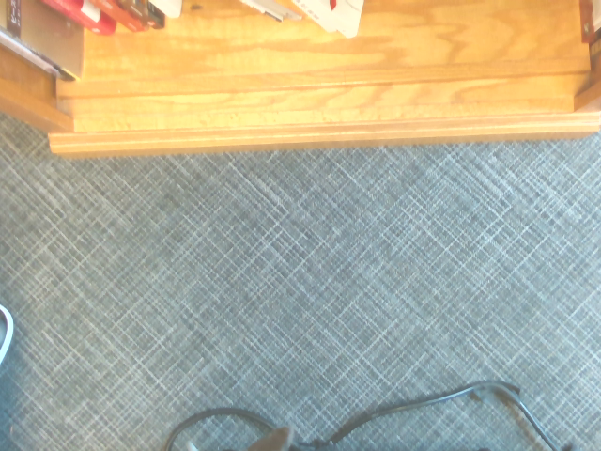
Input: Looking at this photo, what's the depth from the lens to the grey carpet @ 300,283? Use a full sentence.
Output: The camera is separated from the grey carpet @ 300,283 by 0.321 m.
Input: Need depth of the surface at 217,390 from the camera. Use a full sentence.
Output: The camera is separated from the surface at 217,390 by 0.318 m.
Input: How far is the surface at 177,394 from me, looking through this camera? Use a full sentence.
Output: From the viewpoint of this photo, the surface at 177,394 is 0.320 m away.
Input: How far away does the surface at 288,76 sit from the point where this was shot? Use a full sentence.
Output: Measured from the camera, the surface at 288,76 is 0.299 m away.
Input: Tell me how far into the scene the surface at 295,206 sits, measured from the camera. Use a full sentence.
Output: Seen from the camera, the surface at 295,206 lies at a depth of 0.323 m.
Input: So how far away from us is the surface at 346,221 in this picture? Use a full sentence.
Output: Measured from the camera, the surface at 346,221 is 0.322 m away.
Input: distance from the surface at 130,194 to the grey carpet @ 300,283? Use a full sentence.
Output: The real-world distance between the surface at 130,194 and the grey carpet @ 300,283 is approximately 0.110 m.
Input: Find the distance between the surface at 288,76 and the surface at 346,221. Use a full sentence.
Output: Going straight from the surface at 288,76 to the surface at 346,221 covers 0.085 m.
